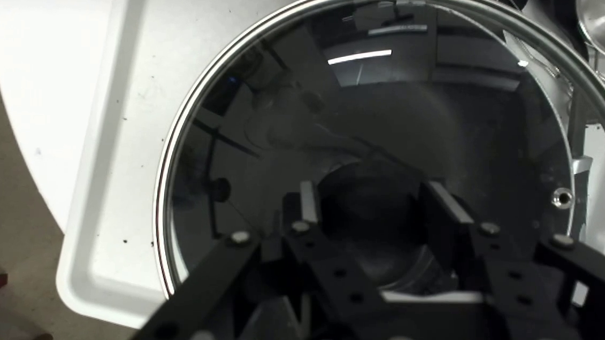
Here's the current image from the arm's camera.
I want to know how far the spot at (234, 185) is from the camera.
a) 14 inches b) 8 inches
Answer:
b)
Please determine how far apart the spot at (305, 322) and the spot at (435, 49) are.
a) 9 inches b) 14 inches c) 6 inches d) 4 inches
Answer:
c)
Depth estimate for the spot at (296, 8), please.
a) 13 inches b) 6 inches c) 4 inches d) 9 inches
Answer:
d)
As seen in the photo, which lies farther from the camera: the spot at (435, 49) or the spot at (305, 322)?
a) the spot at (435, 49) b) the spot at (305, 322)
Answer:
a)
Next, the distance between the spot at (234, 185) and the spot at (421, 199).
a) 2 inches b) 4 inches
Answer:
b)
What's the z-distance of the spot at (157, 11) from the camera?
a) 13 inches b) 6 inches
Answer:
a)
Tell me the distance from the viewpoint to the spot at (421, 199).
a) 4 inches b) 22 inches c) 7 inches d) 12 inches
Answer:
c)
